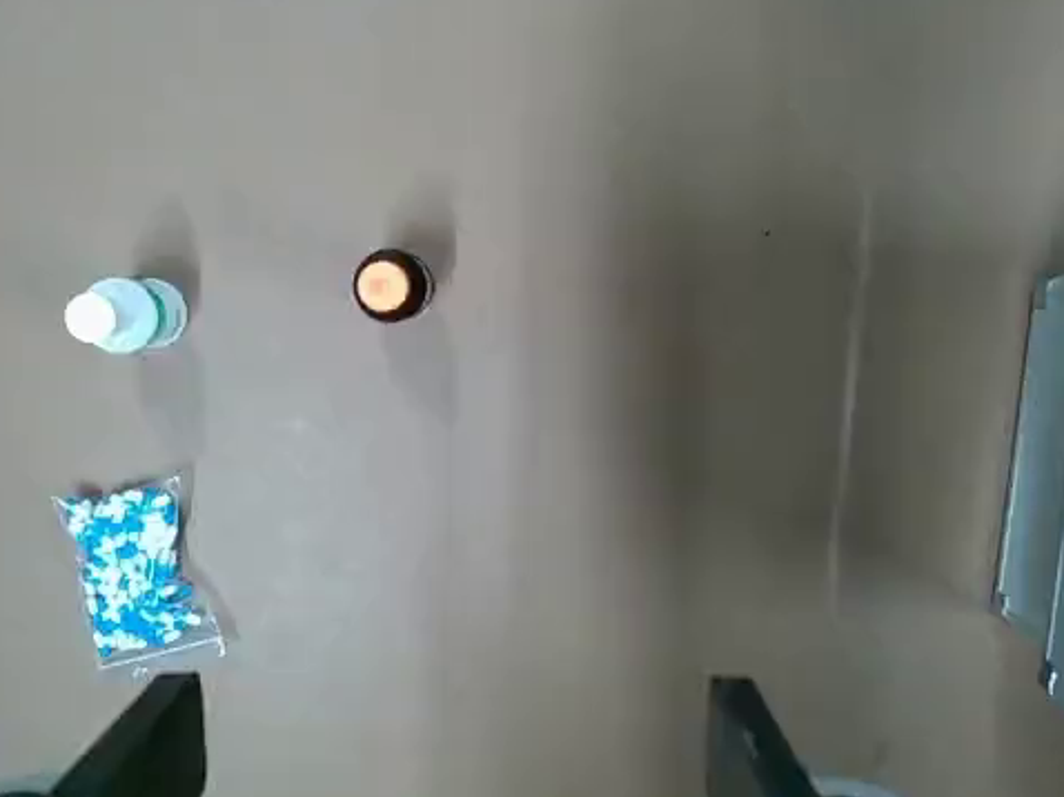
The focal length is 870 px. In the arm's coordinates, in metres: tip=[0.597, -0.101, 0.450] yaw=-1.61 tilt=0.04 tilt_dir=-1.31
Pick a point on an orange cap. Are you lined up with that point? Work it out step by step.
Orange cap: at (390, 288)
Spot straight below the gripper: (480, 409)
Error right in the picture ≈ -0.050 m
Error up in the picture ≈ 0.081 m
Picture right, in the arm's axes = (cos(yaw), sin(yaw)) = (cos(-1.61), sin(-1.61)) = (-0.039, -0.999)
Picture up, in the arm's axes = (-sin(yaw), cos(yaw)) = (0.999, -0.039)
Move = error right × picture right + error up × picture up = -0.050 × (-0.039, -0.999) + 0.081 × (0.999, -0.039) = (0.083, 0.047) m
Goal = tip + move = (0.597, -0.101) + (0.083, 0.047) = (0.680, -0.054) m
Length of the move = √(0.083² + 0.047²) = 0.095 m
Lined up (within 0.02 m)? 0.095 ≥ 0.02, so no
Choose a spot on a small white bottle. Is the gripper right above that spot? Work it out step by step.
Small white bottle: at (127, 319)
Spot straight below the gripper: (480, 409)
Error right in the picture ≈ -0.209 m
Error up in the picture ≈ 0.064 m
Picture right, in the arm's axes = (cos(yaw), sin(yaw)) = (cos(-1.61), sin(-1.61)) = (-0.039, -0.999)
Picture up, in the arm's axes = (-sin(yaw), cos(yaw)) = (0.999, -0.039)
Move = error right × picture right + error up × picture up = -0.209 × (-0.039, -0.999) + 0.064 × (0.999, -0.039) = (0.072, 0.206) m
Goal = tip + move = (0.597, -0.101) + (0.072, 0.206) = (0.669, 0.105) m
Length of the move = √(0.072² + 0.206²) = 0.218 m
Lined up (within 0.02 m)? 0.218 ≥ 0.02, so no
